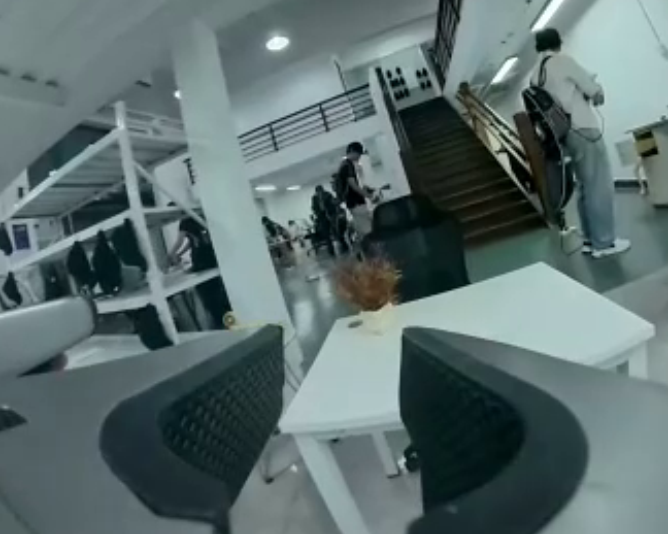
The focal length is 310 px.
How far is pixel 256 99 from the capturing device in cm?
649.7

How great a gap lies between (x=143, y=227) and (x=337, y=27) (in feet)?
20.421

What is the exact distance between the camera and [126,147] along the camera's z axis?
123.6cm

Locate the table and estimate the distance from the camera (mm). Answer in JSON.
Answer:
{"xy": [518, 318], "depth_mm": 763}

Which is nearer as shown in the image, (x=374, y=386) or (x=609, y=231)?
(x=374, y=386)

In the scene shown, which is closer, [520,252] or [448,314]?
[448,314]

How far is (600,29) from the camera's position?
1.927 m

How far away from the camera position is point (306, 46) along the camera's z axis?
549.0 centimetres

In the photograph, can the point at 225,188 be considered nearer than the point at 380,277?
No

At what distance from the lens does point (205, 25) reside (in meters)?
1.511

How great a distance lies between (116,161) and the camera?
5.079 ft

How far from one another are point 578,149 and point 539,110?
374 mm

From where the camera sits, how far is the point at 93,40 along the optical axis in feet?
4.891

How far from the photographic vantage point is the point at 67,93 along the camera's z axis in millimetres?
1870

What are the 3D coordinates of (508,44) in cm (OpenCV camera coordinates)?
(252.8, -302.2, 328.1)

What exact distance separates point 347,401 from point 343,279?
348 mm

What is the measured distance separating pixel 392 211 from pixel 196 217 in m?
1.057

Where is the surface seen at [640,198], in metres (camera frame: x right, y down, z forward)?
(2.920, -0.441, 2.201)
